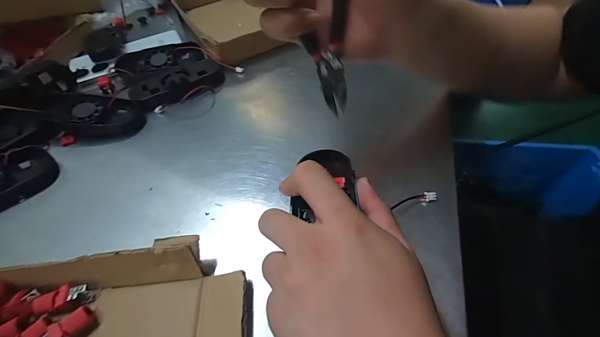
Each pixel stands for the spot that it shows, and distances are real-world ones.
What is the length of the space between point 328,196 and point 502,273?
47.2 cm

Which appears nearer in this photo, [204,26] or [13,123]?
[13,123]

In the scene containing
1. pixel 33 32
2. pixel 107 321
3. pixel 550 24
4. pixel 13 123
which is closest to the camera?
pixel 107 321

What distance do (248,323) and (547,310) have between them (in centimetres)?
47.4

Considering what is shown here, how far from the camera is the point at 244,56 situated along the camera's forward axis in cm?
39.9

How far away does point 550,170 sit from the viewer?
89.2 centimetres

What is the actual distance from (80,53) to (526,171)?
45.96 inches

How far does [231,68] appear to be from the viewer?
390 mm

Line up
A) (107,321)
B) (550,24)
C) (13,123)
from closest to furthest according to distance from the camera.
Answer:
(107,321)
(550,24)
(13,123)

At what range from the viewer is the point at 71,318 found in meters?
0.198

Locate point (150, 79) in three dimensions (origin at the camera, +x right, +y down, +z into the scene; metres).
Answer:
(-0.193, -0.114, 0.376)

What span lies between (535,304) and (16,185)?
0.674 metres

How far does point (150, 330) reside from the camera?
0.647ft

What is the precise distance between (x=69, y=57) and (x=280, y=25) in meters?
0.428

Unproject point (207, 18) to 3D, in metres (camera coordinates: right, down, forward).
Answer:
(-0.173, -0.280, 0.545)

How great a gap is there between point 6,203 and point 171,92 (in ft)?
0.627

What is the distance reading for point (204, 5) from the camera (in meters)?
0.538

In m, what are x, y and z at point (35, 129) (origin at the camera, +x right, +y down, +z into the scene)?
(-0.298, -0.044, 0.329)

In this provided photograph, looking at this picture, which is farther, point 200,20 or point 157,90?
point 200,20

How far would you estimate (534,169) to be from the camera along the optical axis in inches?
35.91

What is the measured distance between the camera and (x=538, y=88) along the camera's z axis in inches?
12.06

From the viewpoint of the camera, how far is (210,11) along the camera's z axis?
54.3 centimetres

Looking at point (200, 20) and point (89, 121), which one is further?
point (200, 20)
